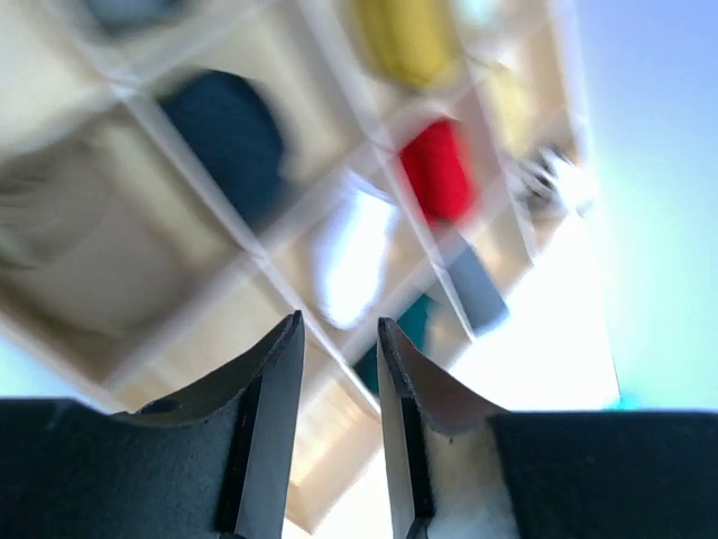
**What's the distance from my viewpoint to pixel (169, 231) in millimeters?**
265

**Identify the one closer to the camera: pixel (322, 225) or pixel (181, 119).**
pixel (181, 119)

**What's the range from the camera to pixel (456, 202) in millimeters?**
358

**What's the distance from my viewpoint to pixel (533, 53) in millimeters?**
393

